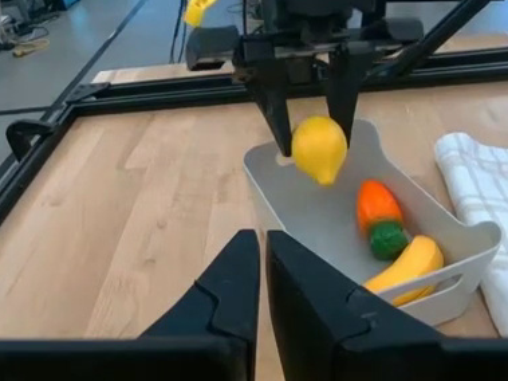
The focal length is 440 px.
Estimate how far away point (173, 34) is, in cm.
359.1
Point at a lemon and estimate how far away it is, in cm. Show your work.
Pixel: (318, 134)
Edges: (305, 172), (332, 120)
Size in the image = sqrt((332 - 305)^2 + (172 - 120)^2) = 59 px
True size ≈ 4.4 cm
Depth = focal length * true size / size in the image = 440 * 4.4 / 59 = 32.8 cm
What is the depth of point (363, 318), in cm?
6.3
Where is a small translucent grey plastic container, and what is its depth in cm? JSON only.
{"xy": [306, 208], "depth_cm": 45.2}
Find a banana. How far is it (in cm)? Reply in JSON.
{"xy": [418, 260], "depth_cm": 34.1}
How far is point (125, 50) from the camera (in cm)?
343.9
